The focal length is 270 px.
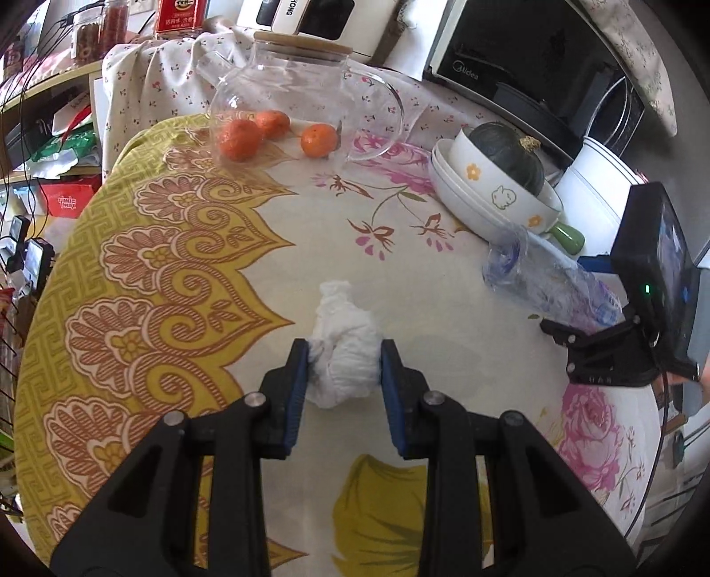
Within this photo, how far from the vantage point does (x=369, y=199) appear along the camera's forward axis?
24.0 cm

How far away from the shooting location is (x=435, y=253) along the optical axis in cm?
21.7

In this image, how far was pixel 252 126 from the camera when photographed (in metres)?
0.21

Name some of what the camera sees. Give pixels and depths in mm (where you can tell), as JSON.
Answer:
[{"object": "crumpled white tissue", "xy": [341, 346], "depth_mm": 109}, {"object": "glass jug", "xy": [302, 89]}, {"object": "black oven", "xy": [533, 58]}, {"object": "flowered tablecloth", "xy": [187, 249], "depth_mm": 151}]

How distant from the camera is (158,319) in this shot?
119 mm

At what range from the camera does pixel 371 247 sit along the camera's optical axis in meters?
0.20

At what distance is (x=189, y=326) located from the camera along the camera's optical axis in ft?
0.40

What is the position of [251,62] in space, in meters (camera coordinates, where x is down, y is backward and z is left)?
(-0.168, -0.152, 0.071)

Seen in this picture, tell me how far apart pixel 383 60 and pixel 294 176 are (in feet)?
1.04

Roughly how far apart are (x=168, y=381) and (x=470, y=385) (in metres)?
0.17

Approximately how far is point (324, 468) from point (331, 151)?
0.869 ft

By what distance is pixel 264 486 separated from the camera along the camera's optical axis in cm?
8.8

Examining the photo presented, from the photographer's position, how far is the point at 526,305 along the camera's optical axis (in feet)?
0.71

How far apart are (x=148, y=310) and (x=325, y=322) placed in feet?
0.32

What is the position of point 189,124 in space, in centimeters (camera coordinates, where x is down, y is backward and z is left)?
(-17.4, -23.5, 17.3)

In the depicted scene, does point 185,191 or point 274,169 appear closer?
point 185,191

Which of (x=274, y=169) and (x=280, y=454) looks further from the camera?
(x=274, y=169)

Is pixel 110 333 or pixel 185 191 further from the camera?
pixel 185 191
